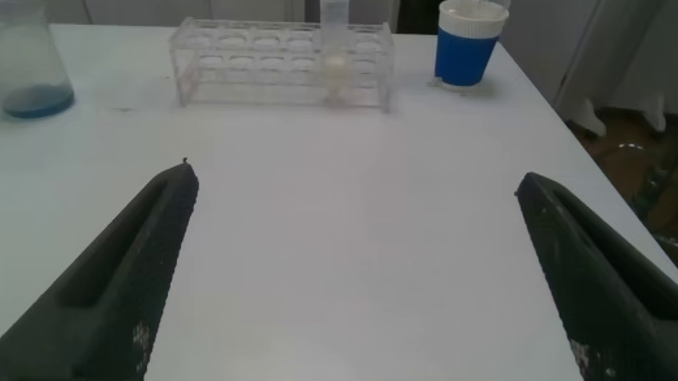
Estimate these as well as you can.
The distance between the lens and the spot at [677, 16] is 1.664 m.
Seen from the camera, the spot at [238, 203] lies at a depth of 0.356 m.
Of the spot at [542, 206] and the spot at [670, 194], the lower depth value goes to the spot at [542, 206].
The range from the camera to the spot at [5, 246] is 0.307 m.
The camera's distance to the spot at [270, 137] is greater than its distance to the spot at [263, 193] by 0.067 m.
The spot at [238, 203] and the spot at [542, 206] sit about 0.282 m from each other.
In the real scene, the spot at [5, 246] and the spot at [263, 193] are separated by 0.201 m, point to point.
